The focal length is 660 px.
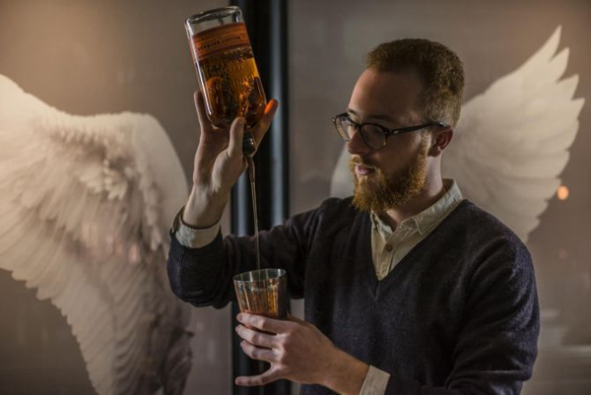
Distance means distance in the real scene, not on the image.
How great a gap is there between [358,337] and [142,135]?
84 cm

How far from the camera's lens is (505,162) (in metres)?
1.98

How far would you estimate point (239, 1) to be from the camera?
6.29ft

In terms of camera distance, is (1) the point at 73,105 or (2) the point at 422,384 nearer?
(2) the point at 422,384

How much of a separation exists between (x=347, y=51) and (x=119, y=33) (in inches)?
25.7

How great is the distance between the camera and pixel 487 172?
6.51 feet

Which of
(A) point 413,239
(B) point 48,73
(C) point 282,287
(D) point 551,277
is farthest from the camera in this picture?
(D) point 551,277

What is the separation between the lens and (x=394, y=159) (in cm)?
143

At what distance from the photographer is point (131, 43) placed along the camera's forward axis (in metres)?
1.81

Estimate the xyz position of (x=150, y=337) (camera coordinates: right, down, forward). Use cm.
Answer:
(-41, 40, 188)

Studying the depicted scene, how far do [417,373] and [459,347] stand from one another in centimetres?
12

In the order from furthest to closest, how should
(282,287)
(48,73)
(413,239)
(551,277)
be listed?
(551,277)
(48,73)
(413,239)
(282,287)

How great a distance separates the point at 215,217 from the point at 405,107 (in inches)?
18.7

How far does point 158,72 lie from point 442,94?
0.82 m

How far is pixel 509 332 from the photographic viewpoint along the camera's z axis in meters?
1.24

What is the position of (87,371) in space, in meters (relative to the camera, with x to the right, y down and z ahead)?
(-0.57, 0.47, 1.79)

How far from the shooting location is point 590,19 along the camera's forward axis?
199 centimetres

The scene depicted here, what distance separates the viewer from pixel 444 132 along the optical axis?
1.50 meters

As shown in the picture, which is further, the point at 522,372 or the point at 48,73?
the point at 48,73

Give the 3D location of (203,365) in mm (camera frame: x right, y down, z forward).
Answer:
(-274, 500, 1963)

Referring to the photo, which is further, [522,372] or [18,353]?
[18,353]

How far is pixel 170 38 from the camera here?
1846 mm

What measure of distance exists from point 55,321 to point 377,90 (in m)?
1.03
